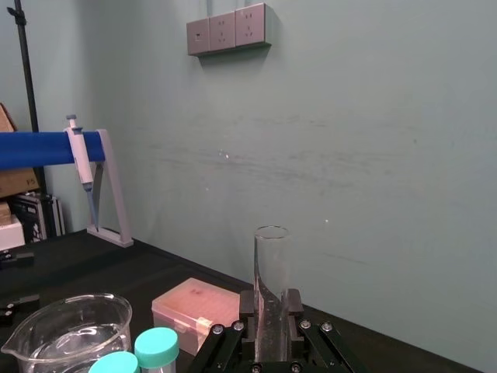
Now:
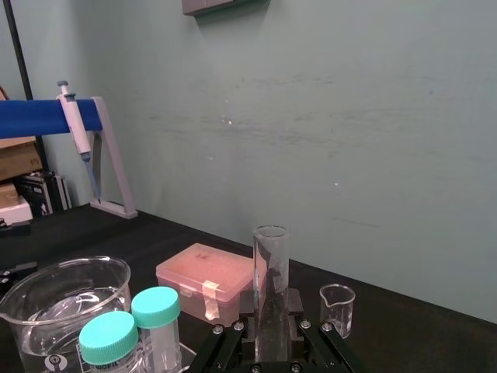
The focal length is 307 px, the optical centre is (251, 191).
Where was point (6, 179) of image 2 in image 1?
[1, 198]
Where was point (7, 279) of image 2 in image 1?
[10, 311]
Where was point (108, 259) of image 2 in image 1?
[112, 296]
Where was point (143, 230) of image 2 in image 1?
[138, 260]
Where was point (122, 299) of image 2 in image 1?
[122, 336]
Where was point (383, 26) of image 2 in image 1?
[372, 79]
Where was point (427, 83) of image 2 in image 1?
[412, 132]
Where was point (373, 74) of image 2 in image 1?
[363, 121]
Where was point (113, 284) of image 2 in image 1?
[115, 320]
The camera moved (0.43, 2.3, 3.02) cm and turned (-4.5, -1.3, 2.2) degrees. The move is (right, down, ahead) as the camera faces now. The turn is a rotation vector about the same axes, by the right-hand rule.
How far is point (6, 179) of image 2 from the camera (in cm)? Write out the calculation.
Same point in image 1: (1, 198)
Lens distortion: small
With the camera's turn undone = (1, 198) rotated by (4.5, 1.3, -2.2) degrees = (12, 183)
Disparity in x = 12 - 6 = 6 px, too small to triangulate
Depth by eye: about 157.2 cm
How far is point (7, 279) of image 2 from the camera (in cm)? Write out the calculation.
Same point in image 1: (10, 311)
Lens distortion: small
With the camera's turn undone = (10, 311) rotated by (4.5, 1.3, -2.2) degrees = (32, 291)
Disparity in x = 32 - 7 = 25 px
Pixels from centre = 32 - 251 = -219 px
Depth = (focal length * move right - pixels from centre * move ahead) / disparity = (307 * 0.43 - (-219) * 3.02) / 25 = (132.01 - (-661.38)) / 25 = 793.39 / 25 = 31.7 cm
